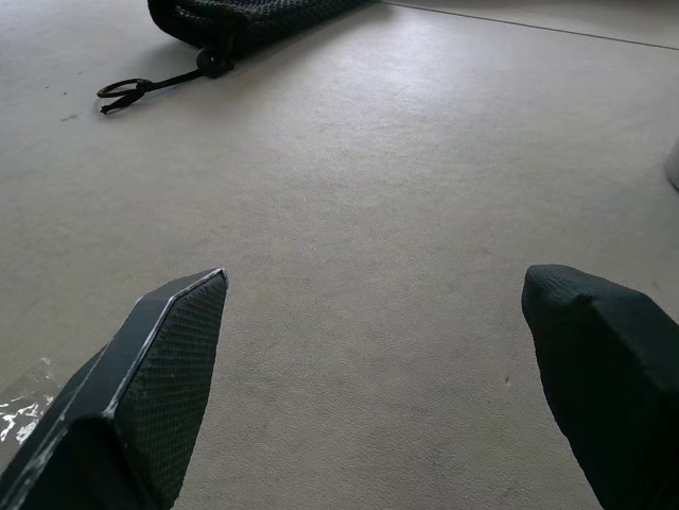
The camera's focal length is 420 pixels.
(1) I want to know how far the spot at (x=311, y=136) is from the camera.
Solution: 0.192m
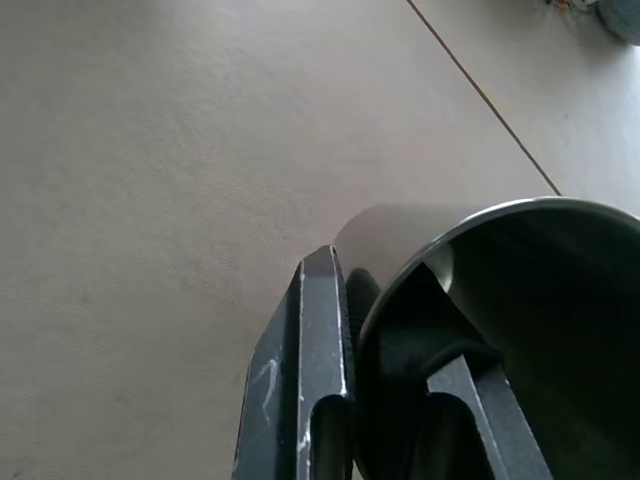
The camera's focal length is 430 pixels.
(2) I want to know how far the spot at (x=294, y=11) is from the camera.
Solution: 0.173m
